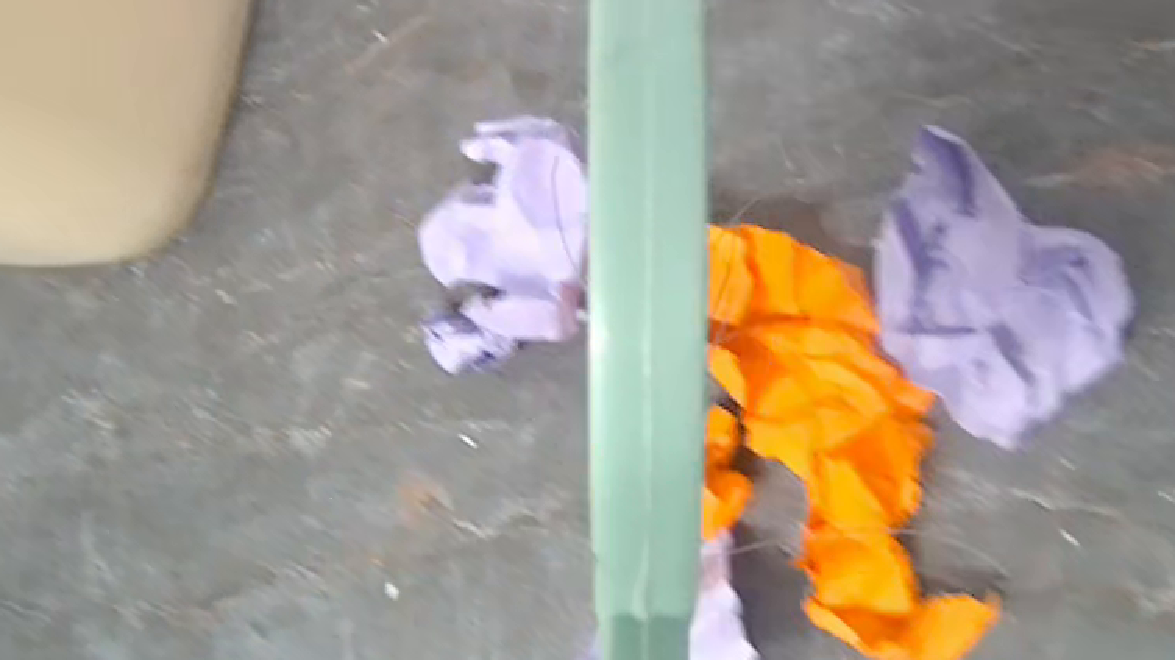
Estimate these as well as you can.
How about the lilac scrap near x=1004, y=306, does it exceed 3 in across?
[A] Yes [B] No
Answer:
B
